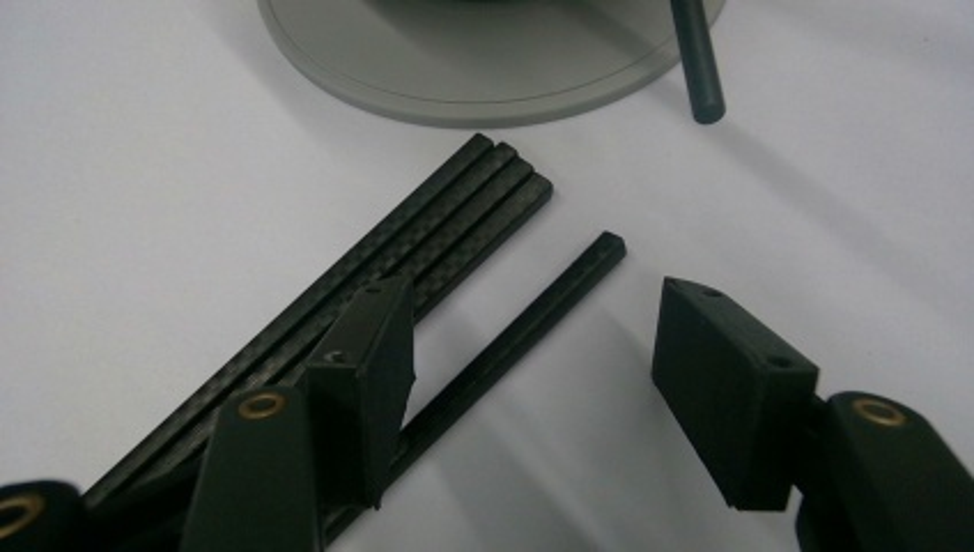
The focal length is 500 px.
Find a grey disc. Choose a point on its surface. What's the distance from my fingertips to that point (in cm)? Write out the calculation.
Where the fingertips would meet: at (525, 305), depth ≈ 11.2 cm
Grey disc: at (472, 63), depth ≈ 14.6 cm
Ahead = object depth − fingertip depth = 14.6 − 11.2 = 3.4 cm
Right of the fingertips ≈ -1.3 cm
Down from the fingertips ≈ -6.9 cm
Total distance = √(ahead² + right² + down²) = √(3.4² + (-1.3)² + (-6.9)²) = 7.8 cm
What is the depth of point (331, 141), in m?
0.14
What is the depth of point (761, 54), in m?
0.15
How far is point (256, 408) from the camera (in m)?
0.06
